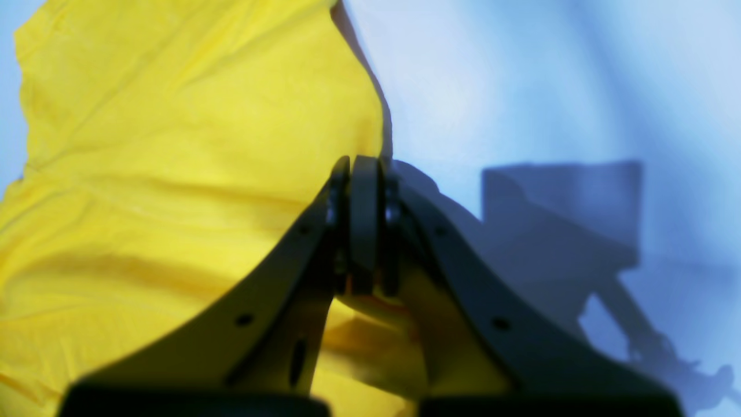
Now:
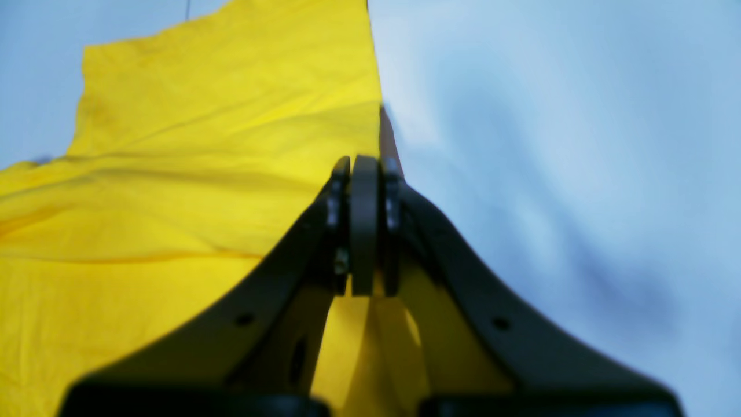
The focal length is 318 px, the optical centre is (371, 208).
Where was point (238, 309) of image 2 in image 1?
on the gripper
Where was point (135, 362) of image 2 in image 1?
on the gripper
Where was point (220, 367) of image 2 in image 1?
on the gripper
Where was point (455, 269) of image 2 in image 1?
on the gripper
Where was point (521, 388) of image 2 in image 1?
on the gripper
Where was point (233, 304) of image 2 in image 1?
on the gripper
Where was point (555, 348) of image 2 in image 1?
on the gripper
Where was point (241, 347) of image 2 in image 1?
on the gripper
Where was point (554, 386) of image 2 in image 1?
on the gripper
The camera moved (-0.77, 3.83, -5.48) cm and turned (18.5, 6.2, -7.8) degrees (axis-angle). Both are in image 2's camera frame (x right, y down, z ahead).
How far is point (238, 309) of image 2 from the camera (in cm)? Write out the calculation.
Same point in image 1: it moves with the camera, so can't triangulate
Depth by eye: about 6.0 cm
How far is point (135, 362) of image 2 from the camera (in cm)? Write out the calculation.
Same point in image 1: it moves with the camera, so can't triangulate
Depth by eye: about 4.8 cm
